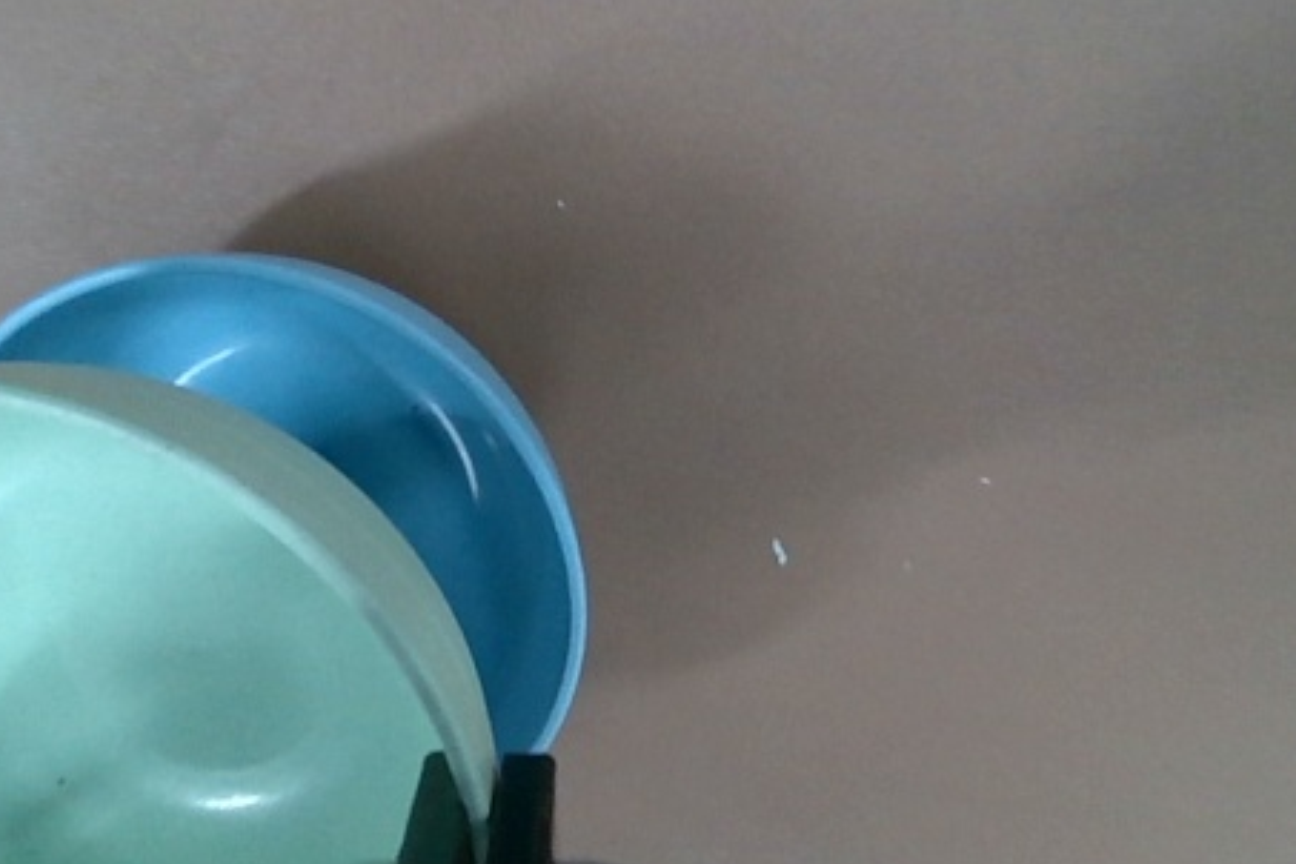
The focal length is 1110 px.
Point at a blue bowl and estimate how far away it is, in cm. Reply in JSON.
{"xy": [413, 450], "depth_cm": 23.4}
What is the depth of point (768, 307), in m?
0.236
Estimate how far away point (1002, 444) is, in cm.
24.2
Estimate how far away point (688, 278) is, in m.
0.235
